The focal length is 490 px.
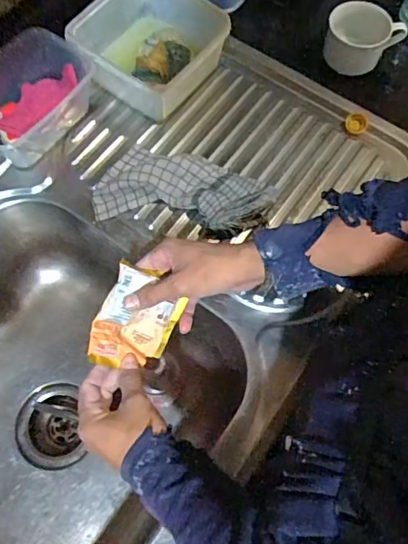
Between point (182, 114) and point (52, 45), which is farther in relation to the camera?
point (182, 114)

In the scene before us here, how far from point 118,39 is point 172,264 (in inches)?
15.72

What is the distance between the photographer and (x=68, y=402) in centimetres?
75.3

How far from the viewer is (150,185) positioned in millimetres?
622

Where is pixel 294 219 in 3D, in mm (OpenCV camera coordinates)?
(117, -68, 635)

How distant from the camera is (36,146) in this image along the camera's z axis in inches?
26.20

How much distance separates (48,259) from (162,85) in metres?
0.324

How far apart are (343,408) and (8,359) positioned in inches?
22.15

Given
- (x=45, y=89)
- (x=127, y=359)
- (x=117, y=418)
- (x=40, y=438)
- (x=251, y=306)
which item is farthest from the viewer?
(x=40, y=438)

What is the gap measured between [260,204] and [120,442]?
0.329m

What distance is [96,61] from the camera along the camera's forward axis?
628 millimetres

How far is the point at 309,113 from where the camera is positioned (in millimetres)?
698

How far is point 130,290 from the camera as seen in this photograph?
19.93 inches

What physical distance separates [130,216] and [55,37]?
25.4 centimetres

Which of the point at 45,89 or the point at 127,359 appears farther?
the point at 45,89

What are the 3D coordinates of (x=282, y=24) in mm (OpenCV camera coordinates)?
(141, -446, 880)

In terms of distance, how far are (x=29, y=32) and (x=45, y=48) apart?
1.05 inches

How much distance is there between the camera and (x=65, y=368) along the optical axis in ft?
2.521

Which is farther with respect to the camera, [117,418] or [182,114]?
[182,114]

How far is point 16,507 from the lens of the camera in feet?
2.261

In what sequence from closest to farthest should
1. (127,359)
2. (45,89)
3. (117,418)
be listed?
1. (117,418)
2. (127,359)
3. (45,89)

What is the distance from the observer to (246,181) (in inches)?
25.31

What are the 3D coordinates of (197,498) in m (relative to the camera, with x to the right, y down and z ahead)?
(-0.006, 0.184, 0.404)
